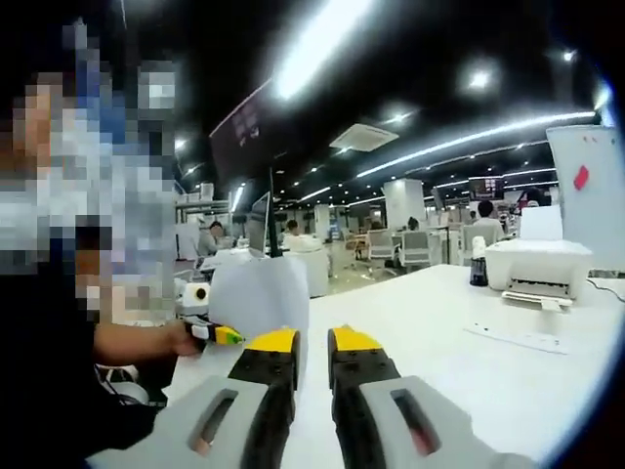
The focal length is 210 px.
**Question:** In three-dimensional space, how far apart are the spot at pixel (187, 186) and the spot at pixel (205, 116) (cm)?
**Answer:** About 256.9 centimeters.

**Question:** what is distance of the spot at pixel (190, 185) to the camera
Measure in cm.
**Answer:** About 444.9 centimeters.

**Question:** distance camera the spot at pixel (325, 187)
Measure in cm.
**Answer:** About 506.2 centimeters.

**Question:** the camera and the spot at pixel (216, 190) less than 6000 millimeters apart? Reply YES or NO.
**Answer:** YES.

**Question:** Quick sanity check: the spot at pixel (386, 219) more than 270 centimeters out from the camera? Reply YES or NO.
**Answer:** YES.

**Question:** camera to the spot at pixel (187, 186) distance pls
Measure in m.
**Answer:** About 4.383 meters.

